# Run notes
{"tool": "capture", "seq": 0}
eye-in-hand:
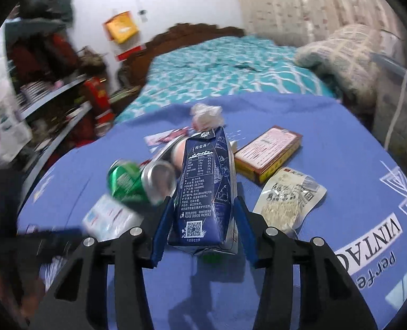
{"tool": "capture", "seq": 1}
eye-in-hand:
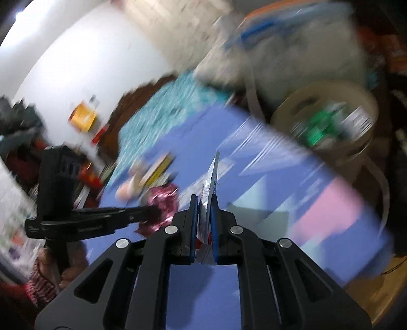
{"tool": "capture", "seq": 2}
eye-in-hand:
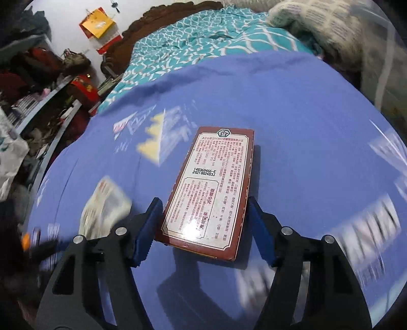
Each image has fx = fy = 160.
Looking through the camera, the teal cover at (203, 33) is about 32.8 in away.
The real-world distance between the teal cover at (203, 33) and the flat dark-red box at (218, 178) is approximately 46.3 in.
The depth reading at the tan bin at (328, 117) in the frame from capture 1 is 8.9 in.
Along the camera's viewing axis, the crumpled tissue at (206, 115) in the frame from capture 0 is 12.9 in out.
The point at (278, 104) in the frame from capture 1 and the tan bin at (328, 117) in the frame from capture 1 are 11.6 in apart.
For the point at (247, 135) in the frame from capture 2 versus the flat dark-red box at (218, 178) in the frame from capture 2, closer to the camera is the flat dark-red box at (218, 178) in the frame from capture 2.
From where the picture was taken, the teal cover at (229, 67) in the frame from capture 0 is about 36.4 in away.
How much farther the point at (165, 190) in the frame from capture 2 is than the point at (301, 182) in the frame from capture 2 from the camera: 2.0 in.
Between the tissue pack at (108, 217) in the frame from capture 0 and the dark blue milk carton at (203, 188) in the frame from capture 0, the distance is 5.5 in.
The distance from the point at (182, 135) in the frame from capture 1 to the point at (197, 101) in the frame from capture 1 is 11.2 in.
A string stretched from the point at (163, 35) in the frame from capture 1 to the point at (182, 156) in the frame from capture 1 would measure 83.1 in.
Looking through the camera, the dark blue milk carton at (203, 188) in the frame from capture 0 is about 4.9 in away.
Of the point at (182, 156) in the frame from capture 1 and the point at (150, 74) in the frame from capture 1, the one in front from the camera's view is the point at (182, 156) in the frame from capture 1.
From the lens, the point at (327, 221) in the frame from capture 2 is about 3.6 in away.
